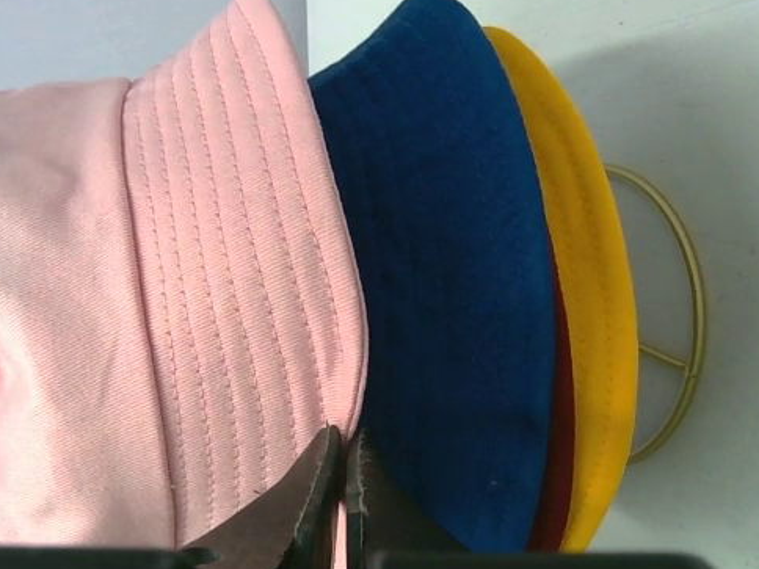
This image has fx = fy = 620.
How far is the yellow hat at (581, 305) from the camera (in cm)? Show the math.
Physical span ≈ 12.0 cm
Endpoints: (546, 67), (610, 500)
Span in the image = sqrt((610 - 546)^2 + (500 - 67)^2) = 438 px
Depth = focal length * physical span / span in the image = 620 * 12.0 / 438 = 17.0 cm
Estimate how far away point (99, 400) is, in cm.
17.2
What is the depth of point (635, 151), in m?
0.257
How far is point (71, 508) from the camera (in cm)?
17.3
